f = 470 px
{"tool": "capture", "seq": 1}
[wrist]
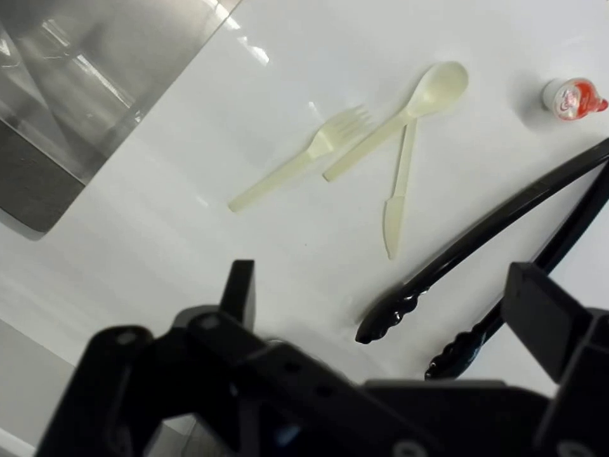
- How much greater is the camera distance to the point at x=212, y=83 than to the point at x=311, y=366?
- About 29.6 cm
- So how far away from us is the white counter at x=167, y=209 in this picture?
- About 42.7 cm
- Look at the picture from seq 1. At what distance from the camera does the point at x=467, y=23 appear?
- About 38.2 cm
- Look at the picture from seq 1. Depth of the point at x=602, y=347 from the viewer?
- About 10.2 cm
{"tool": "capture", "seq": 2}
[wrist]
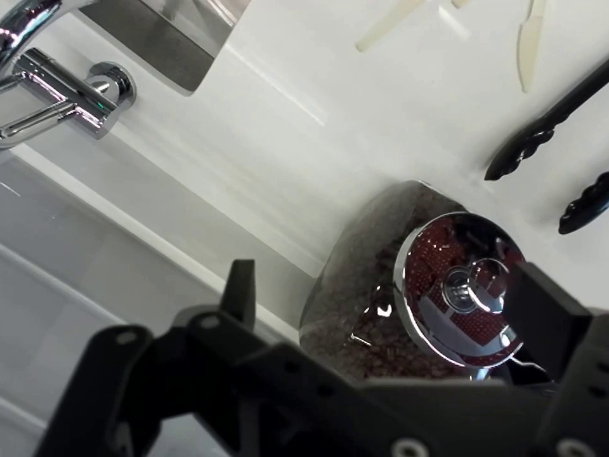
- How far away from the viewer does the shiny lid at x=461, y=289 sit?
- About 38.9 cm
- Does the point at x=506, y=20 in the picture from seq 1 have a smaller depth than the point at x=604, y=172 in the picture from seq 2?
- Yes
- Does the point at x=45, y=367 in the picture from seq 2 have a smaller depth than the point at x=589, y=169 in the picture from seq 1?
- Yes
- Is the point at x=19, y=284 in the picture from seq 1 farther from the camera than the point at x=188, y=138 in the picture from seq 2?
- No
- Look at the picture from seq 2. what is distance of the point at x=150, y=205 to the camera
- About 49.3 cm
